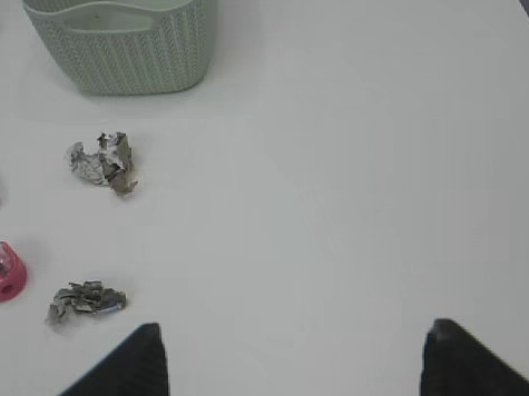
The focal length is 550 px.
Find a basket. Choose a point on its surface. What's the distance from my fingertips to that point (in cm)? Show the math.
Where the fingertips would meet: pixel (292, 337), depth ≈ 12.1 cm
Basket: pixel (123, 33), depth ≈ 43.9 cm
Forward = object depth − fingertip depth = 43.9 − 12.1 = 31.8 cm
Right of the fingertips ≈ -13.8 cm
Down from the fingertips ≈ -17.7 cm
Distance = √(forward² + right² + down²) = √(31.8² + (-13.8)² + (-17.7)²) = 38.9 cm
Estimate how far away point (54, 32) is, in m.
0.44
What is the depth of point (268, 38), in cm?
56.1
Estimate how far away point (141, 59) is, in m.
0.47
